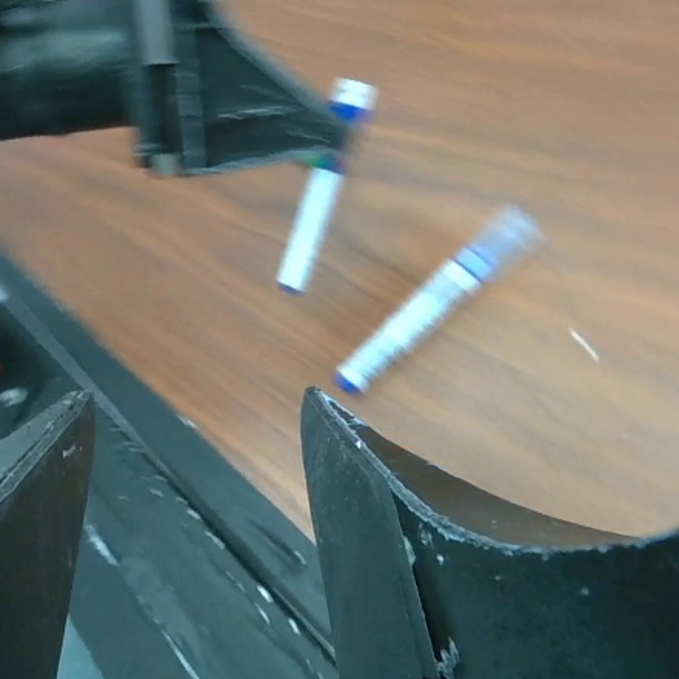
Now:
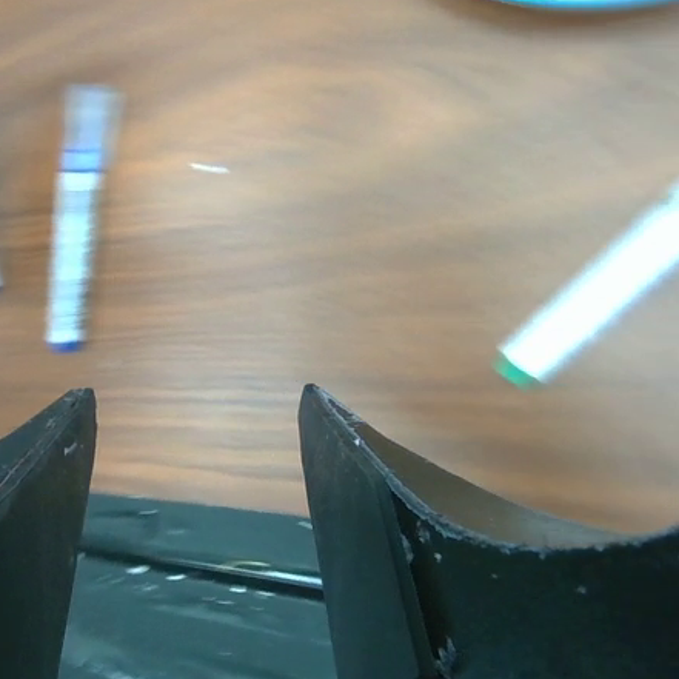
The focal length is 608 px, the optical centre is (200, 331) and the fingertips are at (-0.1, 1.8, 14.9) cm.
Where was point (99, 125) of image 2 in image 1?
[508, 247]
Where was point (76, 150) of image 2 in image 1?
[477, 253]
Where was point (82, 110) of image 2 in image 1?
[504, 228]
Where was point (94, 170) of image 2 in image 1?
[478, 277]
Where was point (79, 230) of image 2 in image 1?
[428, 312]
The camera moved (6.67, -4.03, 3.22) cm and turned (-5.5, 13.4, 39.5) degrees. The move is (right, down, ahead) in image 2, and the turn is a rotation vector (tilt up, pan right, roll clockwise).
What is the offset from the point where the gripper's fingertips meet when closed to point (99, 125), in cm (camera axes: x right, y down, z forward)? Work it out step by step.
Match in image 1: (508, 247)
Lens distortion: small
With the camera's turn undone = (508, 247) rotated by (5.5, -13.4, -39.5) degrees = (228, 73)
Parallax in x = 228 - 99 = 129 px
Pixels from centre = 228 - 200 = 28 px
Depth = (focal length × move right - pixels from centre × move ahead) / parallax = (608 × 6.67 - 28 × 3.22) / 129 = (4055.36 - 90.16) / 129 = 3965.2 / 129 = 30.7 cm
Right of the camera = (x - centre x) × depth / focal length = (99 - 200) × 30.7 / 608 = -5.1 cm
Down from the camera = (y - centre y) × depth / focal length = (125 - 331) × 30.7 / 608 = -10.4 cm
From the fingertips = (right, down, depth) - fingertips = (-5.1, -10.4, 30.7) - (-0.1, 1.8, 14.9) = (-5.0, -12.2, 15.8) cm
Between the fingers? no
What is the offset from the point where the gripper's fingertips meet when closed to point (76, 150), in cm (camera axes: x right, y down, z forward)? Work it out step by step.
Match in image 1: (477, 253)
Lens distortion: small
With the camera's turn undone = (477, 253) rotated by (5.5, -13.4, -39.5) degrees = (209, 95)
Parallax in x = 209 - 76 = 133 px
Pixels from centre = 209 - 200 = 9 px
Depth = (focal length × move right - pixels from centre × move ahead) / parallax = (608 × 6.67 - 9 × 3.22) / 133 = (4055.36 - 28.98) / 133 = 4026.38 / 133 = 30.3 cm
Right of the camera = (x - centre x) × depth / focal length = (76 - 200) × 30.3 / 608 = -6.2 cm
Down from the camera = (y - centre y) × depth / focal length = (150 - 331) × 30.3 / 608 = -9.0 cm
From the fingertips = (right, down, depth) - fingertips = (-6.2, -9.0, 30.3) - (-0.1, 1.8, 14.9) = (-6.1, -10.8, 15.4) cm
Between the fingers? no
